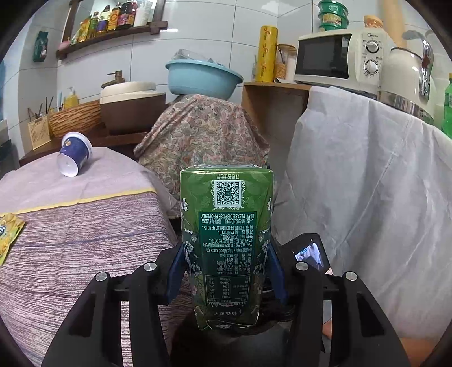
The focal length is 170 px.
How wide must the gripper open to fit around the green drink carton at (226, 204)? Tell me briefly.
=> Maybe 4.6 centimetres.
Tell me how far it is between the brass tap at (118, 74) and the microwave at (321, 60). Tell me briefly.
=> Around 96.4 centimetres.
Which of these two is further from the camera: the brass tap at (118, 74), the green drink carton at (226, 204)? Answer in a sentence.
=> It's the brass tap.
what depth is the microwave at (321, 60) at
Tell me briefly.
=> 44.0 centimetres.
